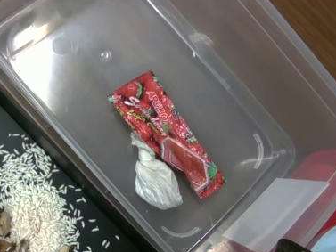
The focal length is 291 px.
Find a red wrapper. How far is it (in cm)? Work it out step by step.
Location: (166, 135)
Endpoints: (128, 82), (207, 197)
Size in pixels = √((207 − 128)² + (197 − 82)²) = 140 px
Physical size ≈ 13.6 cm
Depth = focal length × physical size / size in pixels = 291 × 13.6 / 140 = 28.3 cm
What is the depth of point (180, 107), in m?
0.306
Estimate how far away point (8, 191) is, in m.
0.264
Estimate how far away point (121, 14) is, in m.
0.310
